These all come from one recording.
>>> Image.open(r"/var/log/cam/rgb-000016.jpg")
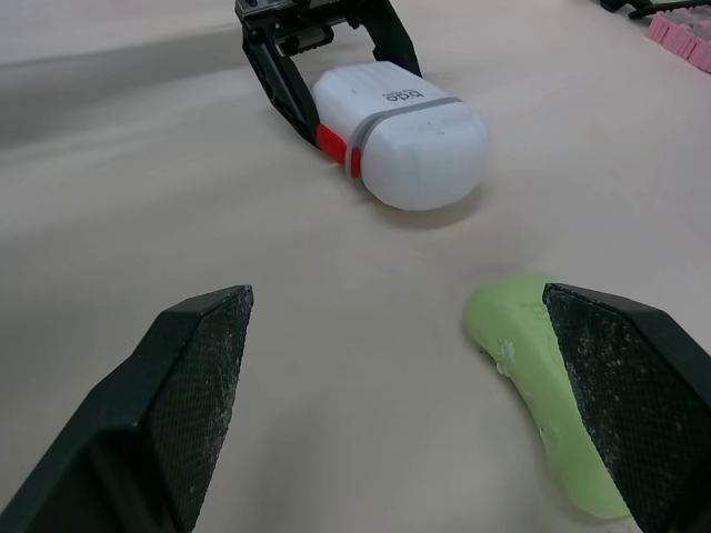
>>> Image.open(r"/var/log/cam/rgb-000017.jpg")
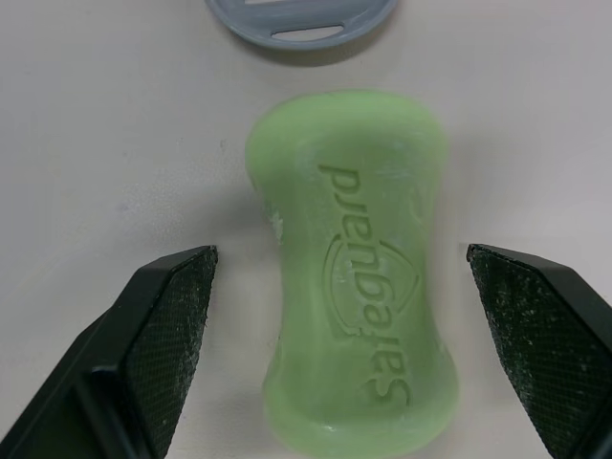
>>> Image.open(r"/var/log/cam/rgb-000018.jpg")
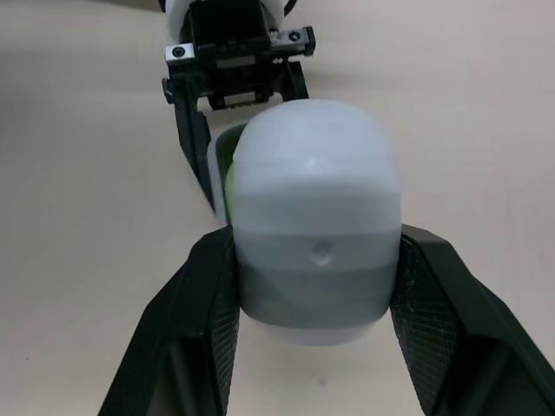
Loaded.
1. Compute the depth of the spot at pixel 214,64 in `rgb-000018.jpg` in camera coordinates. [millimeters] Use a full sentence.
The spot at pixel 214,64 in `rgb-000018.jpg` lies at roughly 166mm from the camera.
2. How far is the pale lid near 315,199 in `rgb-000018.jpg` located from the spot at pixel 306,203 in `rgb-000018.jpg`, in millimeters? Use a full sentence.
The distance from the pale lid near 315,199 in `rgb-000018.jpg` to the spot at pixel 306,203 in `rgb-000018.jpg` is 2mm.
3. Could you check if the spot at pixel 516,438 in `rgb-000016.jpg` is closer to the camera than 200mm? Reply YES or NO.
YES
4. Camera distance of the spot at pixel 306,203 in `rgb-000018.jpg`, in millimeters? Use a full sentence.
In camera coordinates, the spot at pixel 306,203 in `rgb-000018.jpg` has a depth of 74mm.
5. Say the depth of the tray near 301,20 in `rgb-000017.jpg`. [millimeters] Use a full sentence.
Looking through the camera, the tray near 301,20 in `rgb-000017.jpg` is about 97mm away.
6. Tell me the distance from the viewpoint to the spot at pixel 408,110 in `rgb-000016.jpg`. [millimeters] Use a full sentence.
The camera sees the spot at pixel 408,110 in `rgb-000016.jpg` at a depth of 206mm.
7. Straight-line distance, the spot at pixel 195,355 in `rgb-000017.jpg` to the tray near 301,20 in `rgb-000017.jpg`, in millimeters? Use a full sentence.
As the crow flies, the spot at pixel 195,355 in `rgb-000017.jpg` to the tray near 301,20 in `rgb-000017.jpg` is 88mm.
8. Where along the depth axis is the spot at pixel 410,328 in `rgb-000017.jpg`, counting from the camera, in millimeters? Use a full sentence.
The camera is separated from the spot at pixel 410,328 in `rgb-000017.jpg` by 83mm.
